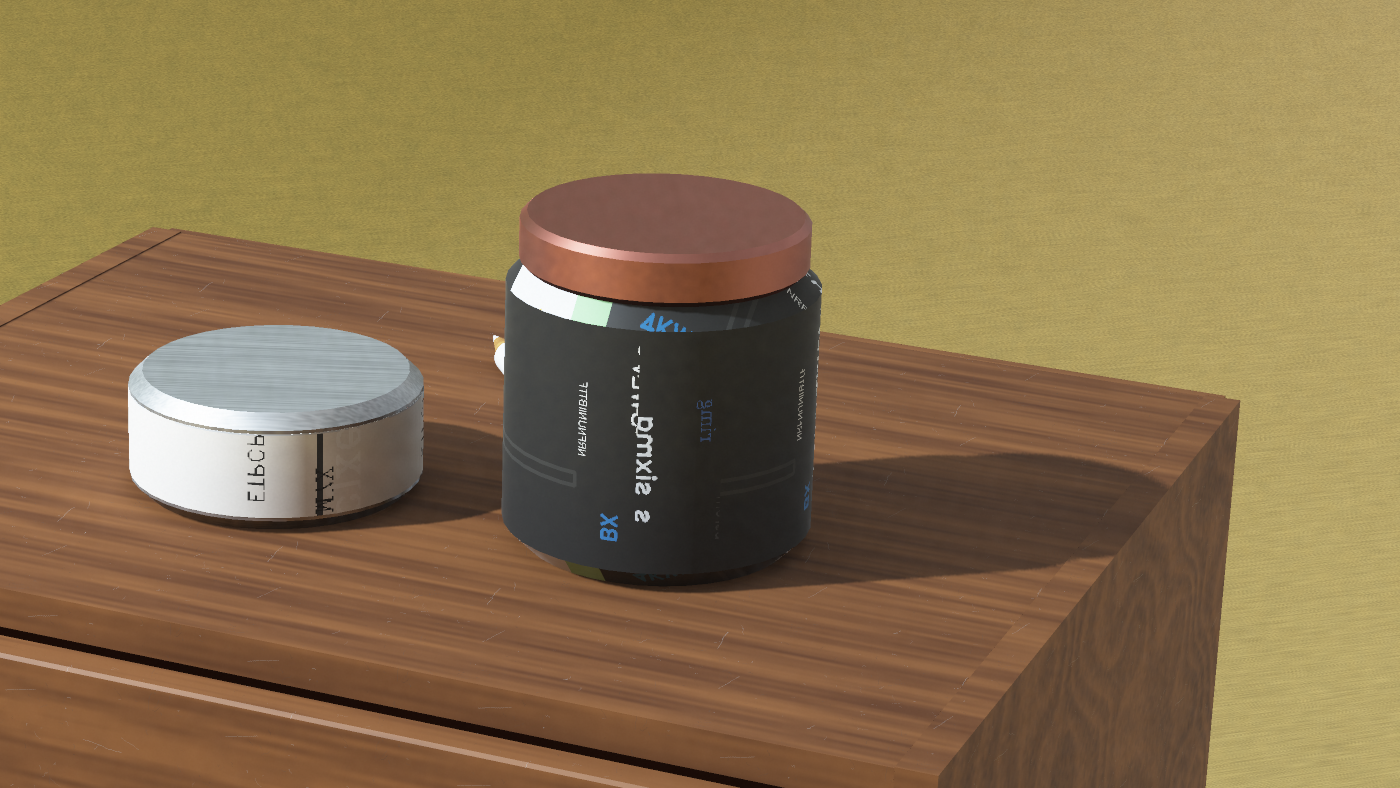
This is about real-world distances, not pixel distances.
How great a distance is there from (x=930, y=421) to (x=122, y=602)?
279 millimetres

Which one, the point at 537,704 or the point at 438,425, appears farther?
the point at 438,425

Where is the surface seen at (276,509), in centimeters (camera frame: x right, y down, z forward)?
(-11.9, 3.2, 101.9)

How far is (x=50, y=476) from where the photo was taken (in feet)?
3.47

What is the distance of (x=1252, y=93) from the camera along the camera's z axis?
339.3cm

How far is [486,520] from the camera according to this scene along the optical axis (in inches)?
40.84

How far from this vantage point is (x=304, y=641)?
3.123 feet

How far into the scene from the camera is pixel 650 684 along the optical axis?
0.93 metres

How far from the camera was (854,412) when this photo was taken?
113.4 centimetres

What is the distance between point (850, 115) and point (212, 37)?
634mm

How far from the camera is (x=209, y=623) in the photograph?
0.96m

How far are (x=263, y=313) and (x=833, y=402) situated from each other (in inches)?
7.85

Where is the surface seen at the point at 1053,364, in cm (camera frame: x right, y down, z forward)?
(25.7, -2.1, 263.7)

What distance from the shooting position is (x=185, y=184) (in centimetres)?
299.1

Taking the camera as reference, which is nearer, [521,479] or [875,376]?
[521,479]

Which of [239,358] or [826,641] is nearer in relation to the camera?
[826,641]

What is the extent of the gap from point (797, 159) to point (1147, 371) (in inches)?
22.92

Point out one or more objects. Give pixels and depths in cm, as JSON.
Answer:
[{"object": "jar", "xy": [660, 378], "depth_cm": 96.9}]
